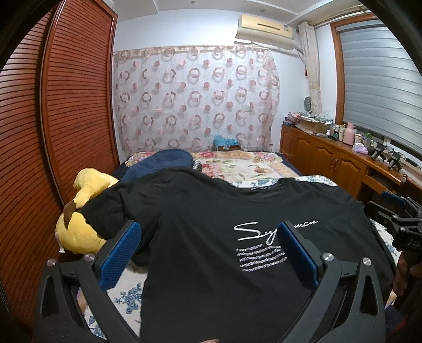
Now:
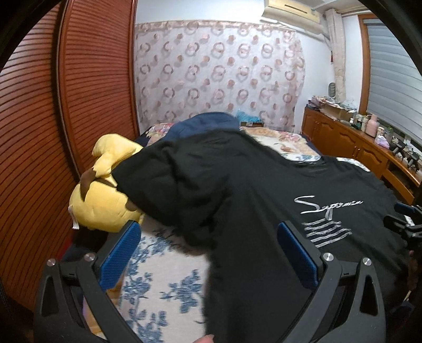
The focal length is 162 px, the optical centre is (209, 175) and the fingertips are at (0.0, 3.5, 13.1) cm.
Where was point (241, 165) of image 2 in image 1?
[178, 201]
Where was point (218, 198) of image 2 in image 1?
[152, 231]
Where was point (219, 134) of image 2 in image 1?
[166, 174]
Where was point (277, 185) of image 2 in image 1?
[216, 216]
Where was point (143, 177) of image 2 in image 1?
[103, 213]
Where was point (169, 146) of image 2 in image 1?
[123, 187]
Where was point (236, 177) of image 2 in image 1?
[169, 213]
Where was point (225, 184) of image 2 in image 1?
[157, 220]
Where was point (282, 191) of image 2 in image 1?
[219, 221]
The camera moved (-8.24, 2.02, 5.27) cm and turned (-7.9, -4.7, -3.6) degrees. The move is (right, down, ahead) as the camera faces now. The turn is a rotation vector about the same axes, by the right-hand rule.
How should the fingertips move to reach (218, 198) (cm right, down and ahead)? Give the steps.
Same point in image 1: (152, 231)
Lens distortion: too large to triangulate
Estimated depth: about 18.6 cm
Right of the camera = (x - centre x) * depth / focal length = (218 - 209) * 18.6 / 162 = 1.0 cm
Down from the camera = (y - centre y) * depth / focal length = (198 - 175) * 18.6 / 162 = 2.6 cm
From the fingertips = (right, down, depth) - fingertips = (1.0, 2.6, 18.6) - (0.0, 3.5, 13.1) = (1.0, -0.9, 5.5) cm
Would the fingertips close on that exact spot? no
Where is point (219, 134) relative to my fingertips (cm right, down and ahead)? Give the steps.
Same point in image 1: (166, 174)
Lens distortion: small
Without the rotation = (166, 174) rotated by (7.9, 4.7, 3.6) degrees = (180, 149)
Parallax in x = 180 - 219 = -39 px
Pixels from centre = 180 - 209 = -29 px
Depth = (focal length * move right - pixels from centre * move ahead) / parallax = (162 * (-8.24) - (-29) * 5.27) / (-39) = (-1334.88 - (-152.83)) / (-39) = -1182.05 / (-39) = 30.3 cm
Right of the camera = (x - centre x) * depth / focal length = (219 - 209) * 30.3 / 162 = 1.9 cm
Down from the camera = (y - centre y) * depth / focal length = (134 - 175) * 30.3 / 162 = -7.7 cm
From the fingertips = (right, down, depth) - fingertips = (1.9, -7.7, 30.3) - (0.0, 3.5, 13.1) = (1.9, -11.2, 17.2) cm
Would the fingertips close on that exact spot? no
